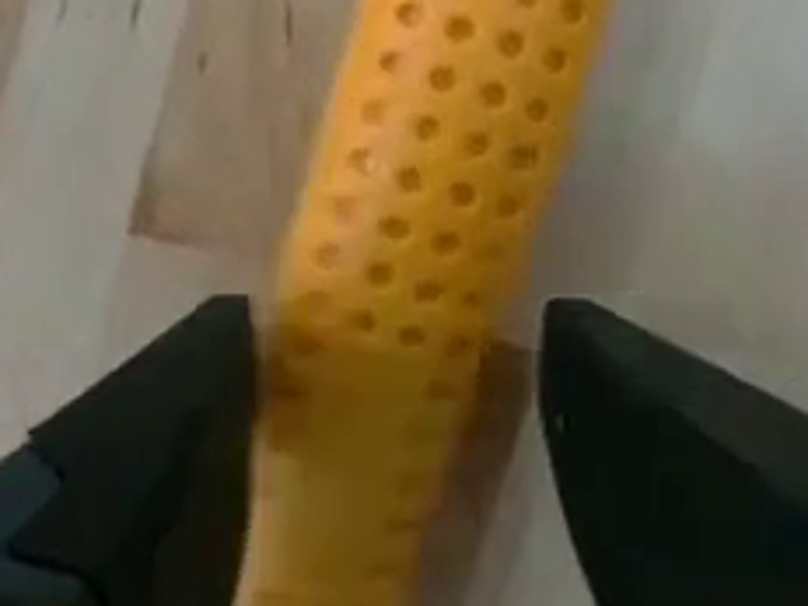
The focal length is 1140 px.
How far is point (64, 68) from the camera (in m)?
0.119
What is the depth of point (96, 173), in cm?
12.0
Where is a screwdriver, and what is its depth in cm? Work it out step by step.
Location: (484, 5)
Endpoints: (330, 101), (554, 171)
Apparent size = √((554 - 330)² + (171 - 101)²) = 235 px
Real size ≈ 2.2 cm
Depth = focal length · real size / apparent size = 1140 · 2.2 / 235 = 10.7 cm
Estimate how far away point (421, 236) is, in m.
0.103
